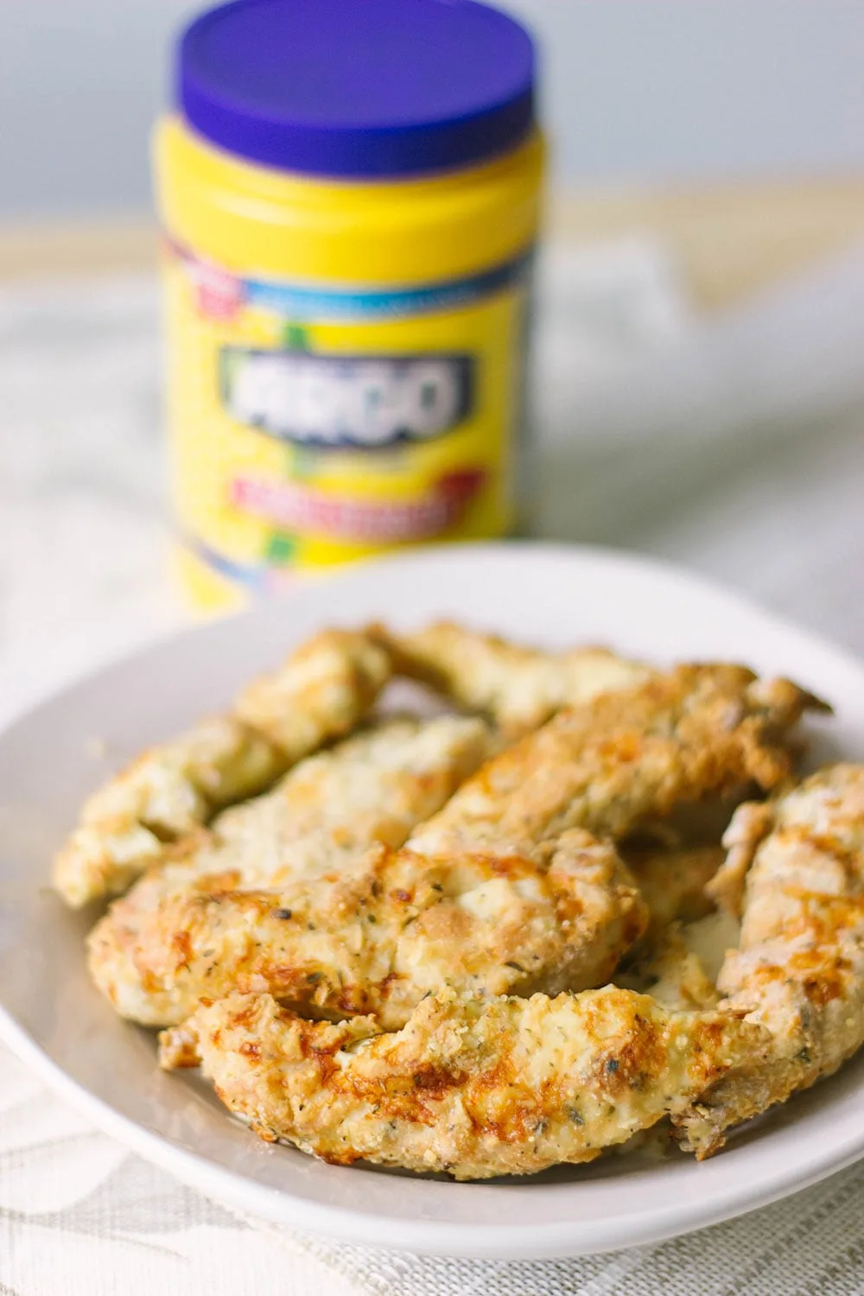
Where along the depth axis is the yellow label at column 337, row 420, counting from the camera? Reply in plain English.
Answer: 24.1 inches from the camera.
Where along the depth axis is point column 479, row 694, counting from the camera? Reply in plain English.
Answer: 22.0 inches from the camera.
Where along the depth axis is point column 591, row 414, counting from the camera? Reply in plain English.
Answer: 29.8 inches from the camera.
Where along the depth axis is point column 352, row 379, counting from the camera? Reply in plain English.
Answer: 23.9 inches from the camera.
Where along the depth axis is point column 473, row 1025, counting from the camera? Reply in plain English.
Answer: 18.1 inches from the camera.
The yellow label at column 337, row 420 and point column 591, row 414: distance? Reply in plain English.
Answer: The distance is about 6.4 inches.
